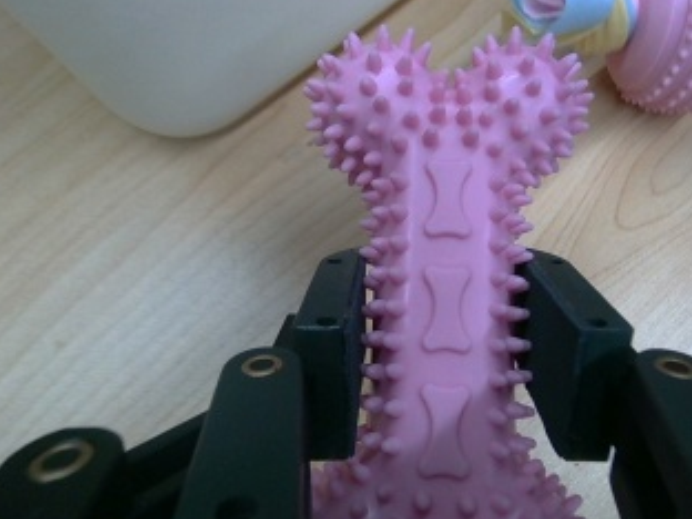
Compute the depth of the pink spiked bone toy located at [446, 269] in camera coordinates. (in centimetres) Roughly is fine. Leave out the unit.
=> 8
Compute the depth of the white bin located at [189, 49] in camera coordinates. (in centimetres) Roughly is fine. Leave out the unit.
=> 15
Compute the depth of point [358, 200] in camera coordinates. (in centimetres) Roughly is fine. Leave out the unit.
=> 19
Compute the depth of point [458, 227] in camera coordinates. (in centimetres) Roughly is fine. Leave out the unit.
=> 8
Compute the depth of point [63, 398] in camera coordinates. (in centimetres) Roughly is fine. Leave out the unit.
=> 17
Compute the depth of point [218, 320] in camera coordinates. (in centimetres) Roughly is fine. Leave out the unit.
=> 18
